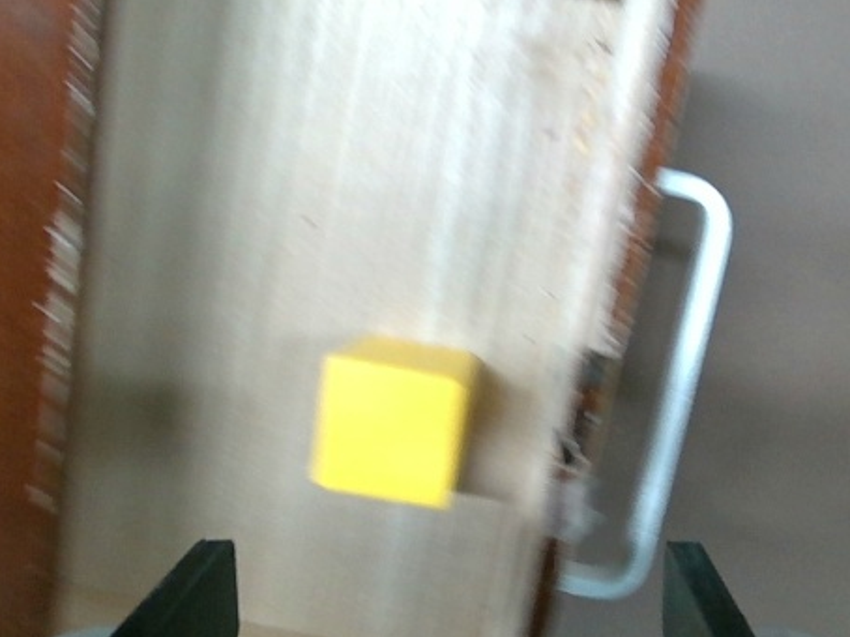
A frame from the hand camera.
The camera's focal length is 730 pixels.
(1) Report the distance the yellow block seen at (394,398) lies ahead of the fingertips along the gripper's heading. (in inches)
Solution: 3.7
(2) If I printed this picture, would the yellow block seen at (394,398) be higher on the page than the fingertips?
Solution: yes
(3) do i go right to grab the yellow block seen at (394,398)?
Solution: no
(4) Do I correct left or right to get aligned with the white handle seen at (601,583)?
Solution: right
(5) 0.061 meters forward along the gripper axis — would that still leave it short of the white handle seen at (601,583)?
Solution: yes
